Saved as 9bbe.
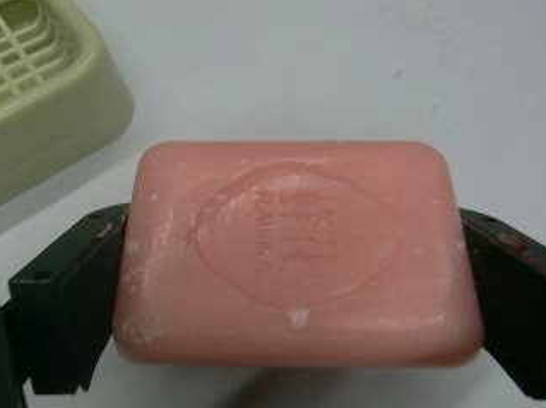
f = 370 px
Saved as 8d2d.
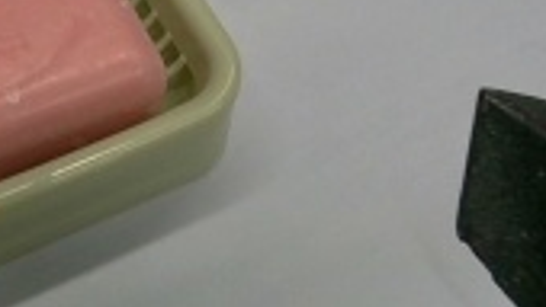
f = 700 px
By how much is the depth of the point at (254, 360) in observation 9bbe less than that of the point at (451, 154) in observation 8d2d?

6 inches

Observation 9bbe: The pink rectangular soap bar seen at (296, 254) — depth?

3 inches

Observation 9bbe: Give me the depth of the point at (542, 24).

7 inches

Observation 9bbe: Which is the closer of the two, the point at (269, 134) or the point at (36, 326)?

the point at (36, 326)

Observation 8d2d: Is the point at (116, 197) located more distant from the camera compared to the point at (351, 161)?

no

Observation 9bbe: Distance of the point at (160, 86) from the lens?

6 inches

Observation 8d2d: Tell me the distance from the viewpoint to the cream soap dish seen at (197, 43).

7 inches

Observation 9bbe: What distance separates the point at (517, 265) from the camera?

3 inches

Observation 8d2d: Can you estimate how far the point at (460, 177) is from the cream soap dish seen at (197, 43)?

4 inches

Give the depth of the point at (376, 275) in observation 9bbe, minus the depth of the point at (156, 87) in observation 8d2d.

-4 inches

